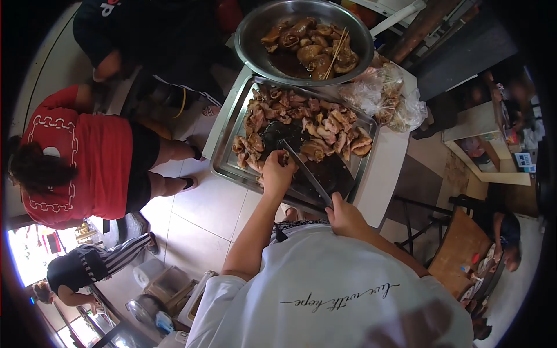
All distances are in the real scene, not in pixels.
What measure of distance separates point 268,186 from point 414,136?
143.2 centimetres

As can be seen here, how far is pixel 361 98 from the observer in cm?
41.2

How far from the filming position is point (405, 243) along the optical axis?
3.760 ft

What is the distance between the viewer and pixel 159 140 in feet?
2.269

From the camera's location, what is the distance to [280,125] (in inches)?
19.09

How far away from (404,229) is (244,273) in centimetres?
143.4

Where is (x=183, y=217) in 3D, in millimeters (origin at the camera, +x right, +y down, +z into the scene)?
(-787, 303, 1308)

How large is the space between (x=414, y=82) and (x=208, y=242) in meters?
1.620

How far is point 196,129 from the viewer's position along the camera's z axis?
1.262 m

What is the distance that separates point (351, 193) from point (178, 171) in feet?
4.453

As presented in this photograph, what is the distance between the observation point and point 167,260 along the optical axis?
139.6 cm

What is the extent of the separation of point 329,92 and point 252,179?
353mm

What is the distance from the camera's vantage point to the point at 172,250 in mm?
1374

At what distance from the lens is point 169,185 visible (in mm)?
939

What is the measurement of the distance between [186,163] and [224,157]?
1.014 metres

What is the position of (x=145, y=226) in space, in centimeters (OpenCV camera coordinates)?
(-132.0, 45.4, 136.3)

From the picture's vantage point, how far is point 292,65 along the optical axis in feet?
1.573

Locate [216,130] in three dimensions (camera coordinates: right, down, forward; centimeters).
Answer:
(-19.2, -15.8, 51.0)
